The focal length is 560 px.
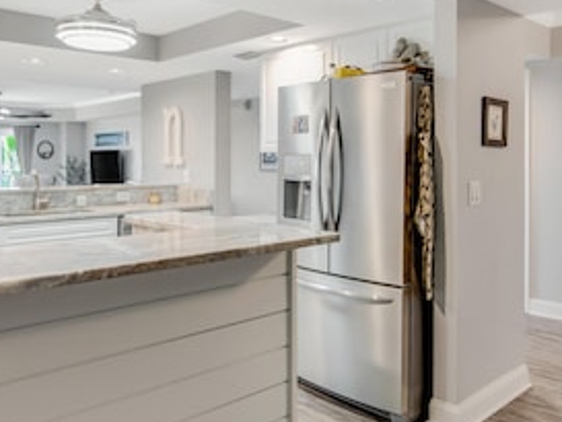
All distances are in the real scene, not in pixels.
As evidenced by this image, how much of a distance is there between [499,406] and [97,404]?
94.4 inches

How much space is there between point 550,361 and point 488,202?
4.98 feet

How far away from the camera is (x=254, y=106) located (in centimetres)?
742

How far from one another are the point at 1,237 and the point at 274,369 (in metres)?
3.24

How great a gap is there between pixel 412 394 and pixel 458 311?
506 mm

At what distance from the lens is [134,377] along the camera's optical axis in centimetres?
185

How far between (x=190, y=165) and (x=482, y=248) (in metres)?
3.82

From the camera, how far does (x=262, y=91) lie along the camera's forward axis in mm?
4595

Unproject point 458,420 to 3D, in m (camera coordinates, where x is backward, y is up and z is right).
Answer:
(-2.98, -1.08, 0.93)

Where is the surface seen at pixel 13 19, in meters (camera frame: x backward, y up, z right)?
(-4.33, 1.53, -2.10)

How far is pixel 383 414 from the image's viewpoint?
10.3ft

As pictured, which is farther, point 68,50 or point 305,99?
point 68,50

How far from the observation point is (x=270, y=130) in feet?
15.1

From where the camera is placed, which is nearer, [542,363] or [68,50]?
[542,363]

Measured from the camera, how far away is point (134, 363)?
6.06 ft

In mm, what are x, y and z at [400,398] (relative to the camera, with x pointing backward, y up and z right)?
(-2989, -966, 632)

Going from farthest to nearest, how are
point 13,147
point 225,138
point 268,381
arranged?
point 13,147
point 225,138
point 268,381

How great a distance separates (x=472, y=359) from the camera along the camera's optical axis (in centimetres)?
309

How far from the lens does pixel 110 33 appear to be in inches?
131

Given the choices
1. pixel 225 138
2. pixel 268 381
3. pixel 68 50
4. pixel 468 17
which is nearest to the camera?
pixel 268 381

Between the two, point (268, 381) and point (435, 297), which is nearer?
point (268, 381)

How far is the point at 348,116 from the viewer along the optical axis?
309 centimetres

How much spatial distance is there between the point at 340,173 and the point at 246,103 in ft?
14.9
